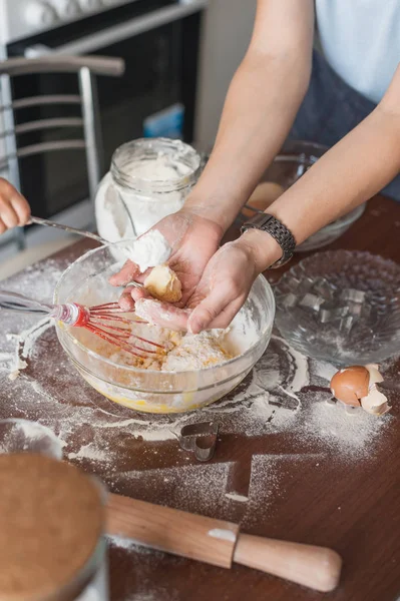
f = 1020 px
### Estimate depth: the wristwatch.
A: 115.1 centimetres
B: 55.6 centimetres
A: 115.1 centimetres

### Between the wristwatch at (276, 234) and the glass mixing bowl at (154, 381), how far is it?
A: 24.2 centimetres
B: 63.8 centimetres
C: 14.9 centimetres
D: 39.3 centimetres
A: 24.2 centimetres

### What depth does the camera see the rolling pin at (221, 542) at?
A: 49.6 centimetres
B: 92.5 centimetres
B: 92.5 centimetres

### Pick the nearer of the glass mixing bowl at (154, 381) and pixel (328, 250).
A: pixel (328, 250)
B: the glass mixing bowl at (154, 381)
B: the glass mixing bowl at (154, 381)

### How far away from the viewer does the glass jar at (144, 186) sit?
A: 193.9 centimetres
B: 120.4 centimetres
B: 120.4 centimetres

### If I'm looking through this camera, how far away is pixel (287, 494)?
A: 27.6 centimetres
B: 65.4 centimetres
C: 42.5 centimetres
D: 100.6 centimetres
D: 100.6 centimetres

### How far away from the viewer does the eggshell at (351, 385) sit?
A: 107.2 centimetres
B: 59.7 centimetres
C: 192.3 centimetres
A: 107.2 centimetres

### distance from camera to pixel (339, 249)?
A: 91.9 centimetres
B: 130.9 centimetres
B: 130.9 centimetres

